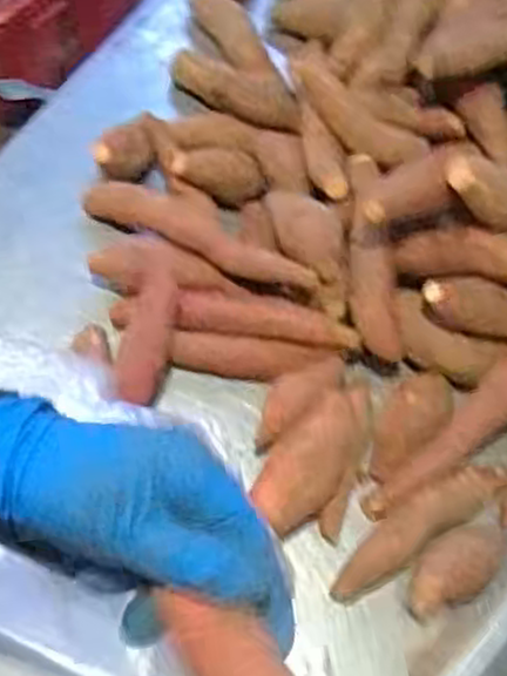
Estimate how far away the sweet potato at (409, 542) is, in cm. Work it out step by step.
Opposite edges: (331, 593), (500, 468)
Real span: about 14.2 cm
Span in pixels = sqrt((500 - 331)^2 + (593 - 468)^2) = 210 px
Focal length: about 880 px
Depth = focal length * real span / span in pixels = 880 * 14.2 / 210 = 59.5 cm
